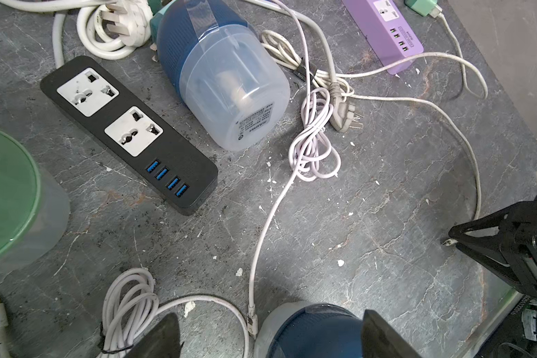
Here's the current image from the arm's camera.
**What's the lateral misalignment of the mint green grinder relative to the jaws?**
left: 14.6 cm

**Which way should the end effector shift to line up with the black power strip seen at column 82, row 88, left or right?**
left

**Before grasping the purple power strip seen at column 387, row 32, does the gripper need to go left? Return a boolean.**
false

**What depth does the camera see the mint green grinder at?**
~12.6 cm

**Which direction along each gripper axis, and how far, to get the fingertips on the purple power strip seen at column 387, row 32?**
right: 16.6 cm, up: 13.6 cm, forward: 33.0 cm

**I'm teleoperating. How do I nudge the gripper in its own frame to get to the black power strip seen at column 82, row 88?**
left: 16.1 cm, up: 7.7 cm, forward: 15.4 cm

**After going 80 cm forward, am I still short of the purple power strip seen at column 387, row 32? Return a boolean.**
false

